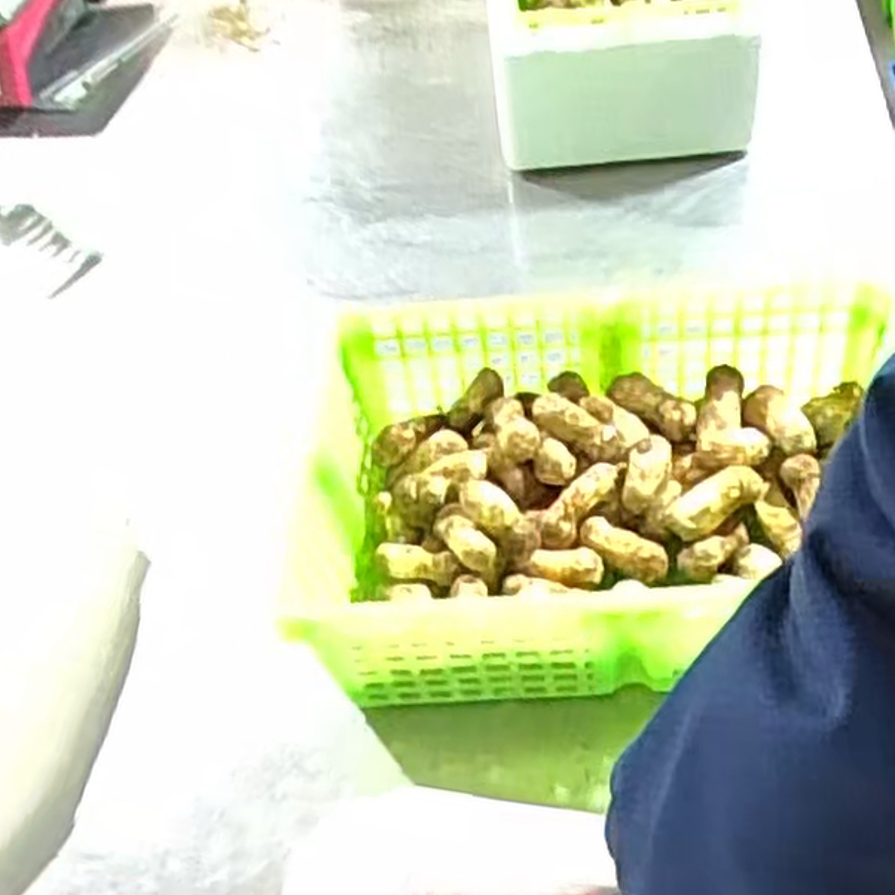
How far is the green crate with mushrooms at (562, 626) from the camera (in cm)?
59.1
